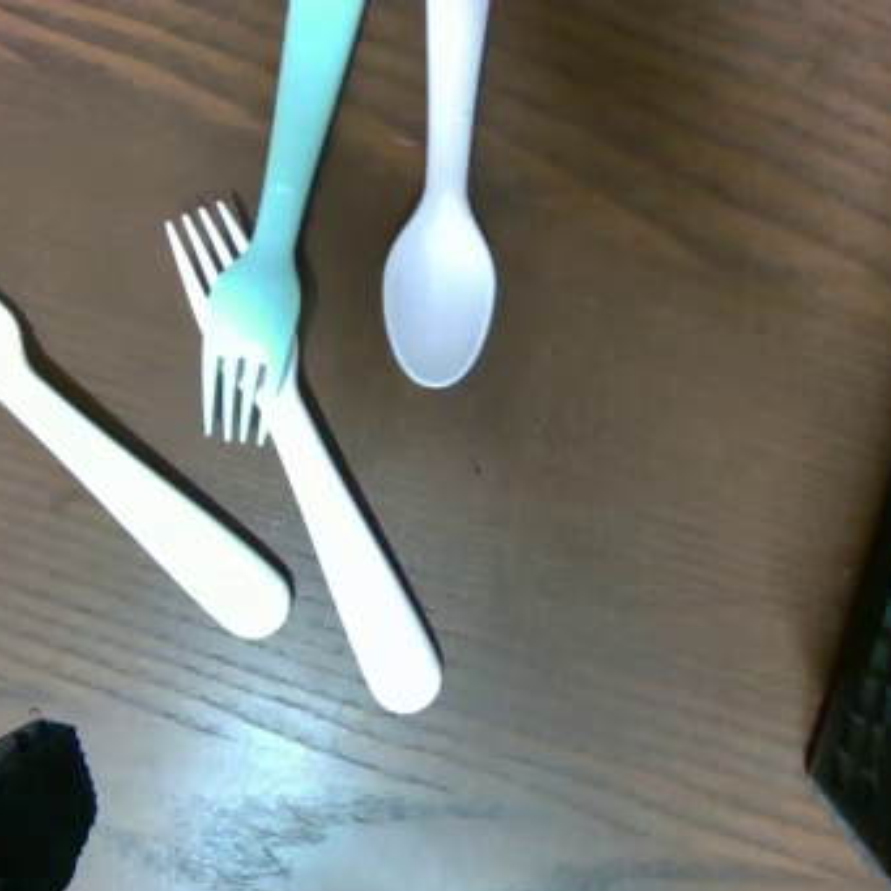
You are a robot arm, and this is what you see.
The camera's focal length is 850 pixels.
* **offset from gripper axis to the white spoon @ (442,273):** 0.9 cm to the left and 1.4 cm up
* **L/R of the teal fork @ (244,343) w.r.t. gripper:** Left
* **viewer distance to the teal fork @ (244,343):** 24.0 cm
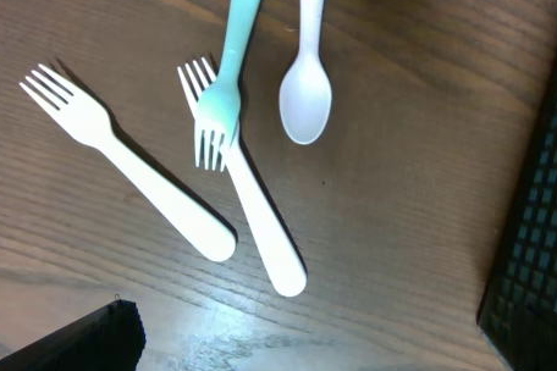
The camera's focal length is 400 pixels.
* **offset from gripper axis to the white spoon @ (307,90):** 0.9 cm to the left and 1.4 cm up
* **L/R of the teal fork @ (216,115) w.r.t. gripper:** Left
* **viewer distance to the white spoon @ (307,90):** 25.1 cm
